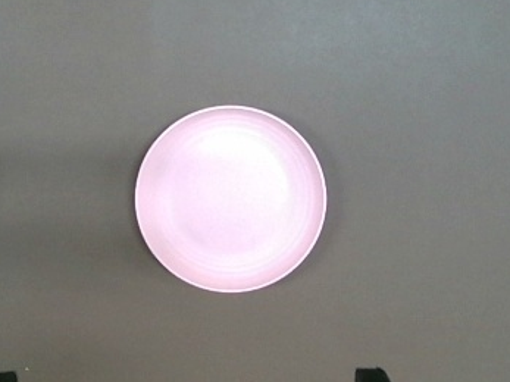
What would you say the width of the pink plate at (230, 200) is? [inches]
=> 7.7
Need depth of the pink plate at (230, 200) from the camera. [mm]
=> 599
